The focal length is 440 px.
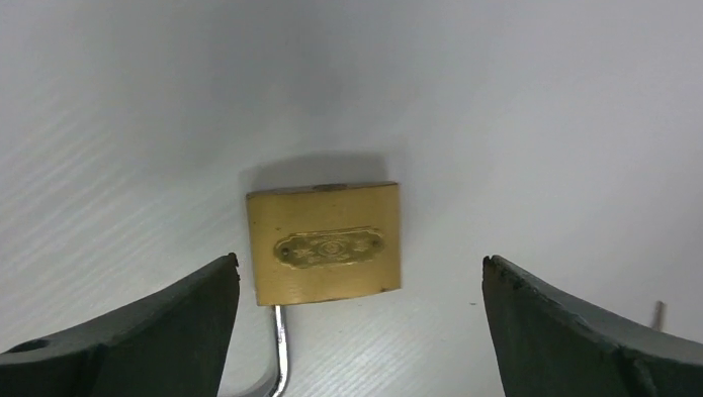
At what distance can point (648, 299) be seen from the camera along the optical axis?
0.265 metres

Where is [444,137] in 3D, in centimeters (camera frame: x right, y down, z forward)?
(4.5, -2.9, 21.3)

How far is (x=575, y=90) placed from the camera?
8.92 inches

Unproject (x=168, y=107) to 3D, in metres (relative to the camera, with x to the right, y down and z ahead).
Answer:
(-0.074, -0.037, 0.181)

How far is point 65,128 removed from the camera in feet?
0.567

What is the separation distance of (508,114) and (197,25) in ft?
0.488

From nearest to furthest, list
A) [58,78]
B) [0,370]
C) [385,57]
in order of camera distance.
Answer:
[0,370], [58,78], [385,57]

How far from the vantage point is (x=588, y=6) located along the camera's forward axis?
22.0 centimetres

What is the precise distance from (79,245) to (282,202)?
0.085 m

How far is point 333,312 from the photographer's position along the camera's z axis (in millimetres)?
214

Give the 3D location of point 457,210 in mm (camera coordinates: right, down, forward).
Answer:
(54, 6, 221)

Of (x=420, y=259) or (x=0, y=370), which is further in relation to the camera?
(x=420, y=259)

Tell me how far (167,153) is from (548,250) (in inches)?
7.88

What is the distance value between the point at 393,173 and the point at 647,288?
0.610ft

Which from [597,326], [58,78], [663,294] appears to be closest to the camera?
[597,326]

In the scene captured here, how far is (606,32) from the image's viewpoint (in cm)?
22.5

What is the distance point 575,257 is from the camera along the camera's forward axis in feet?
0.803

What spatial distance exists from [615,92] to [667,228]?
9.5 cm

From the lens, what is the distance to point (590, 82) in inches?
8.98

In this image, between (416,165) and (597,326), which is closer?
(597,326)

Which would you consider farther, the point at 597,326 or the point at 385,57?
the point at 385,57

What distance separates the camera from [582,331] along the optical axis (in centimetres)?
8.1

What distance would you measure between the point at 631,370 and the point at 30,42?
208 millimetres
